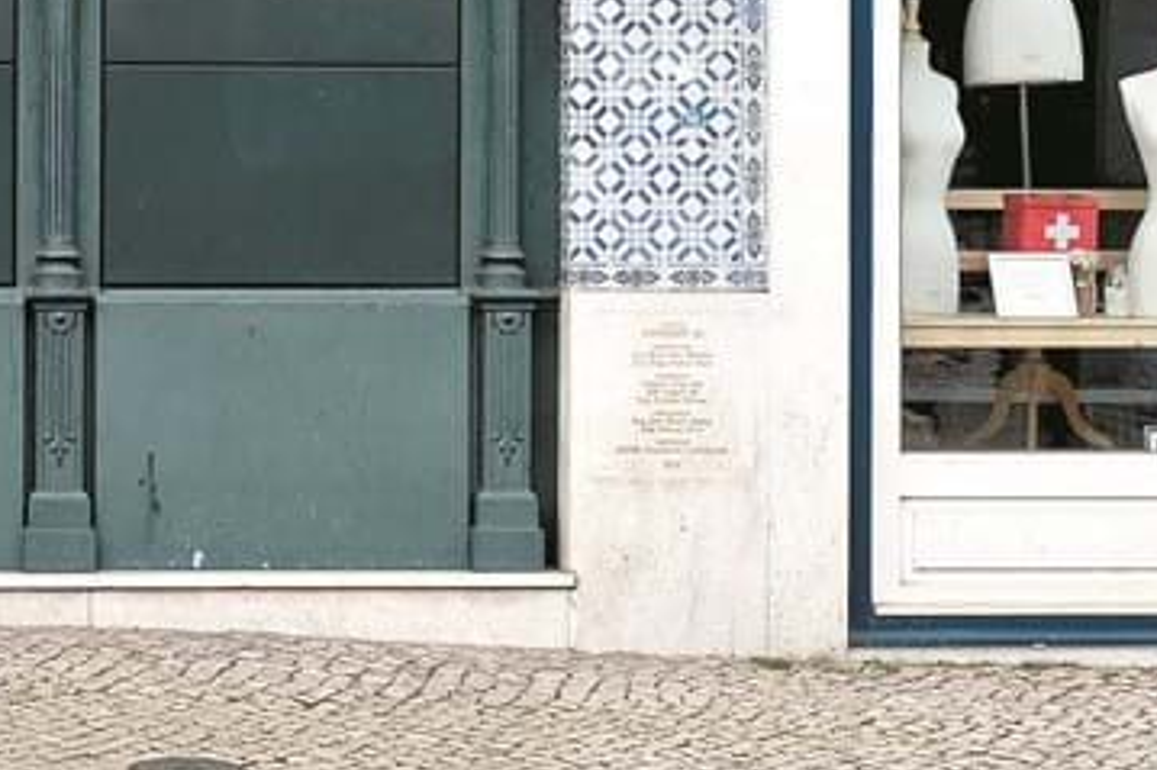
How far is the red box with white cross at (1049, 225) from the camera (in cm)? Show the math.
Edges: (1001, 221), (1099, 222)
True span ≈ 35.6 cm
Span in pixels = sqrt((1099 - 1001)^2 + (222 - 221)^2) = 98 px
Focal length ≈ 3480 px
Distance from the camera = focal length * true span / span in pixels = 3480 * 35.6 / 98 = 1264.2 cm
